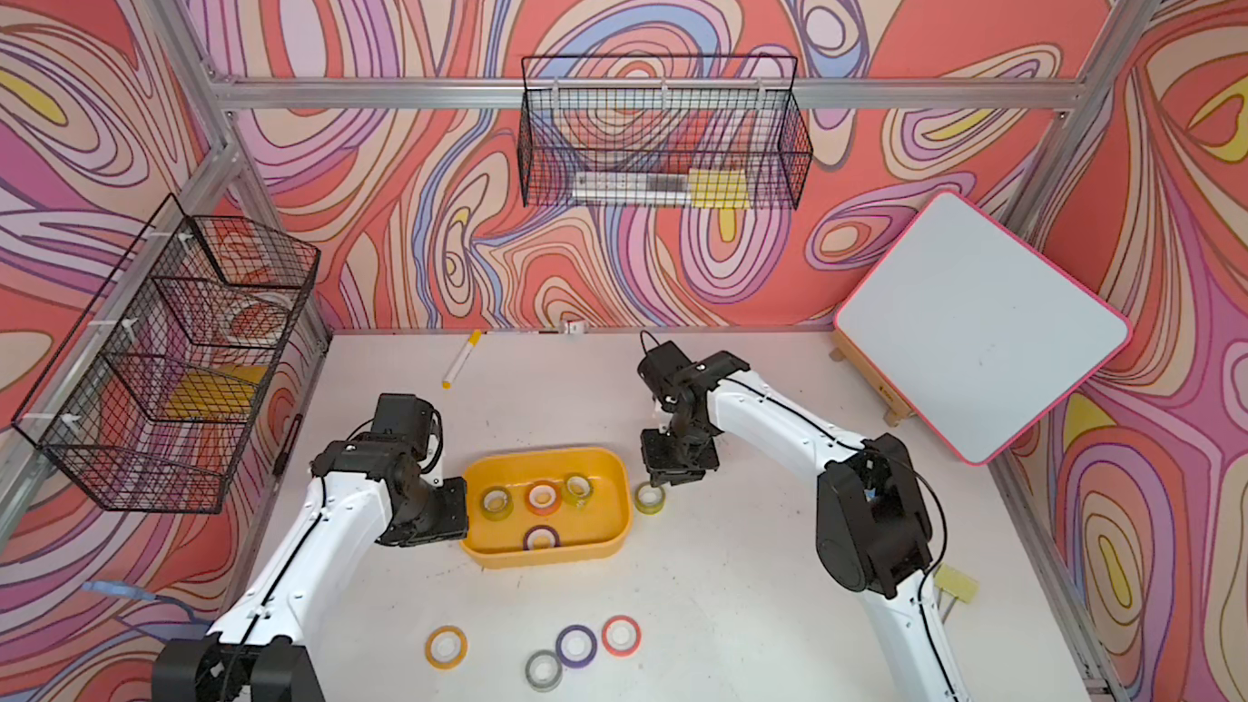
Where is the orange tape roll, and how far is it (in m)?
(447, 647), 0.868 m
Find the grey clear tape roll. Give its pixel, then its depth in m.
(543, 669), 0.845 m
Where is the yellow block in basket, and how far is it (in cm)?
(205, 394), 73.0 cm
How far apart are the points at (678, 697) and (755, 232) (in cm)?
72.6
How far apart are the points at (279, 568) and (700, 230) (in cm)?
84.4
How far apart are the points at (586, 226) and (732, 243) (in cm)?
25.0
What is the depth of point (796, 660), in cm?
86.3
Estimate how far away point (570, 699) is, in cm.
84.3
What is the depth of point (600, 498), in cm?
99.9
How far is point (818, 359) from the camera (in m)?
1.196
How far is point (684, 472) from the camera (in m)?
0.897
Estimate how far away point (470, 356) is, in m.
1.189
